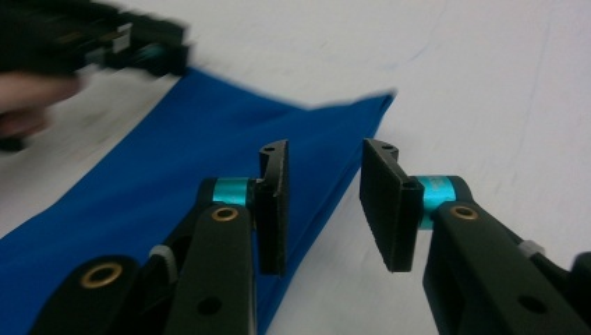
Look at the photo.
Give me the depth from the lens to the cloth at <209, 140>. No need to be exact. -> 21cm
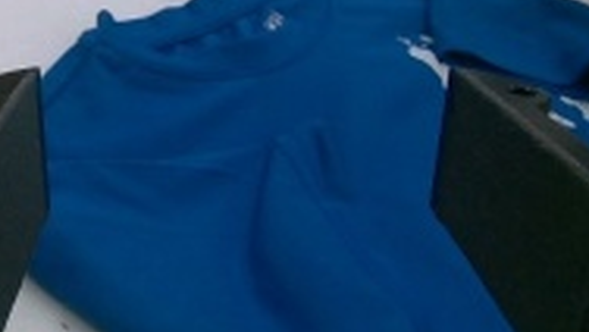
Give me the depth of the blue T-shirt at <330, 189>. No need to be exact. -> 24cm
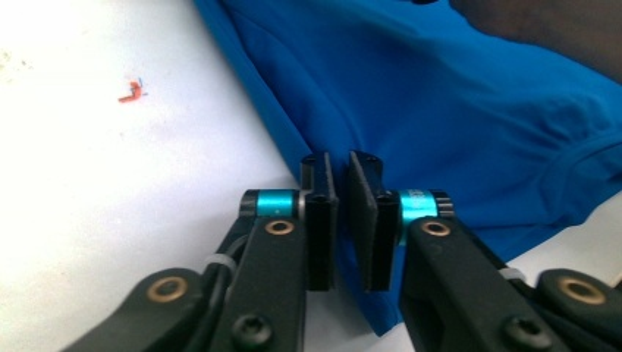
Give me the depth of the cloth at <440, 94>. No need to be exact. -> 17cm
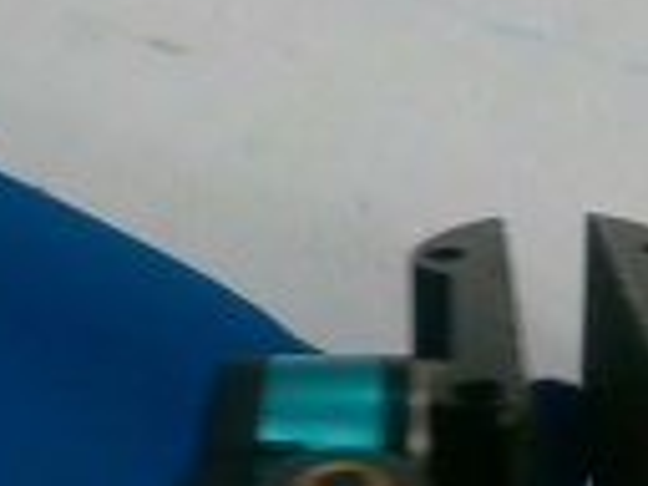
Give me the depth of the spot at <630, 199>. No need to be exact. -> 14cm
